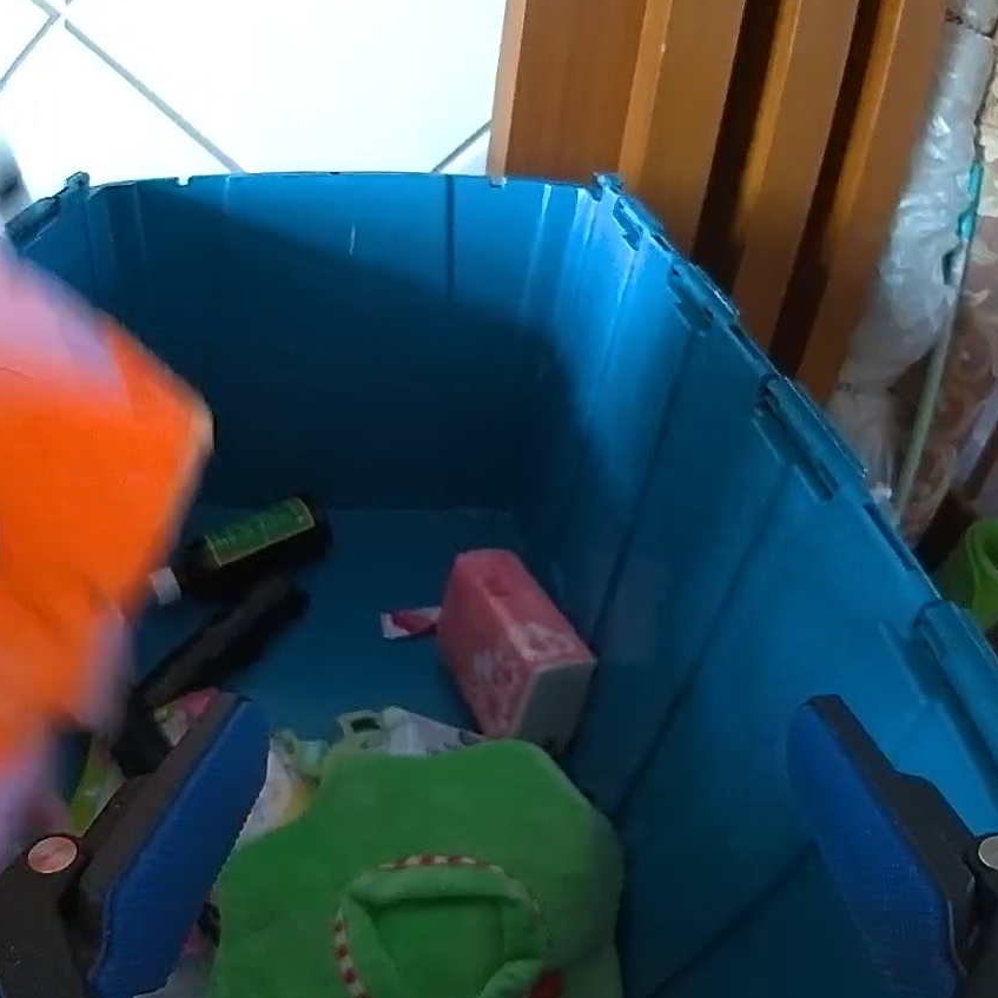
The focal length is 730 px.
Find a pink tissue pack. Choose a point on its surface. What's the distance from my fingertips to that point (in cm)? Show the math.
Where the fingertips would meet: at (533, 699), depth ~ 12.9 cm
Pink tissue pack: at (519, 665), depth ~ 40.0 cm
Ahead = object depth - fingertip depth = 40.0 - 12.9 = 27.1 cm
Right of the fingertips ~ -0.6 cm
Down from the fingertips ~ 5.6 cm
Straight-line distance = sqrt(ahead**2 + right**2 + down**2) = sqrt(27.1**2 + (-0.6)**2 + 5.6**2) = 27.7 cm
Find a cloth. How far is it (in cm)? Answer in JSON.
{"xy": [414, 963], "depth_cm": 26.4}
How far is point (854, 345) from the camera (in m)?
0.870
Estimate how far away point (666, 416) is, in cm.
34.1
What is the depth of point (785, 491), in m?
0.242
